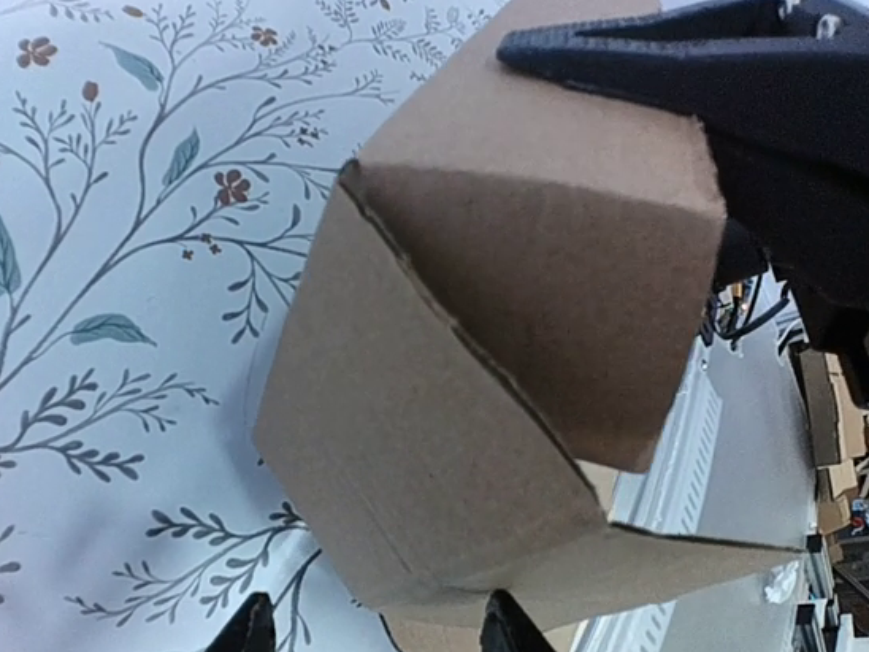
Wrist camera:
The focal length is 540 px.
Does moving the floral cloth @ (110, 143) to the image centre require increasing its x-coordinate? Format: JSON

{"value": "yes"}

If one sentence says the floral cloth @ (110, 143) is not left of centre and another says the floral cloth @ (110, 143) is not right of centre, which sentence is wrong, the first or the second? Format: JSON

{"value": "the first"}

